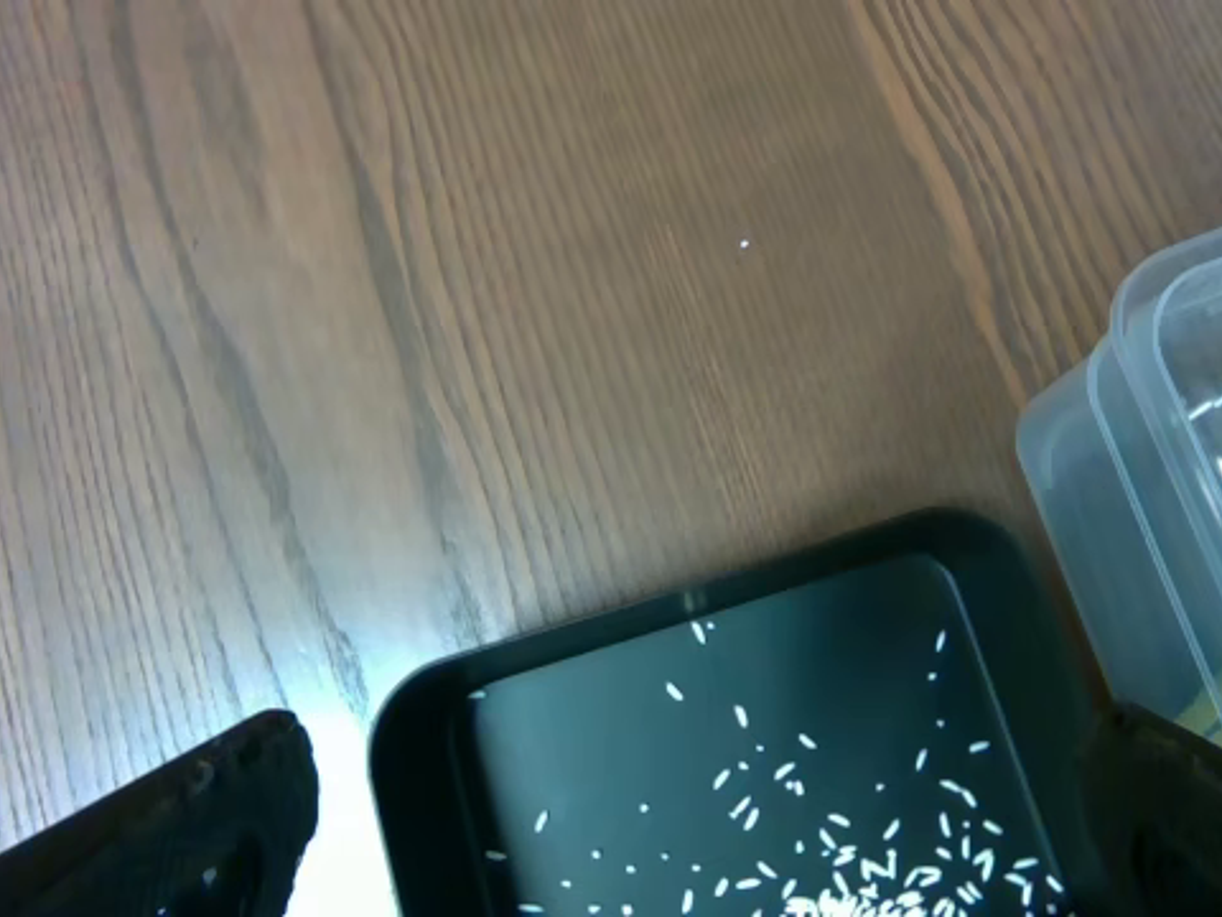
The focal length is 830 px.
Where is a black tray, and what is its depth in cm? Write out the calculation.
Location: (540, 727)
Endpoints: (380, 718), (1090, 712)
Apparent span = √((1090 − 380)² + (718 − 712)²) = 710 px
Physical span ≈ 20.4 cm
Depth = focal length × physical span / apparent span = 830 × 20.4 / 710 = 23.8 cm
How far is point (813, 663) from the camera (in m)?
0.260
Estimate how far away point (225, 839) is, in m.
0.082
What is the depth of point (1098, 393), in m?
0.194
